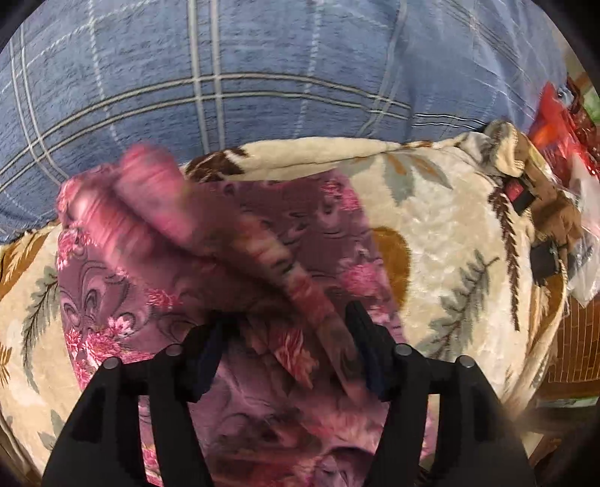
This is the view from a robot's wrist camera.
Depth to the cream floral blanket located at (x=443, y=232), please. I need it in millimeters.

208 millimetres

the depth at the blue plaid sheet located at (x=240, y=75), in millimeters?

130 millimetres

What's the distance between pixel (x=360, y=107) and the blue plaid sheet located at (x=240, y=75), in millimeters?

113 millimetres

In terms of depth, which comes first from the camera: pixel (x=226, y=135) or pixel (x=384, y=169)?

Pixel (x=226, y=135)

Need depth of pixel (x=421, y=169) from the camera. I need it in millimeters.

246 millimetres

Say the depth of pixel (x=360, y=107). I need it in millimeters.

180 millimetres

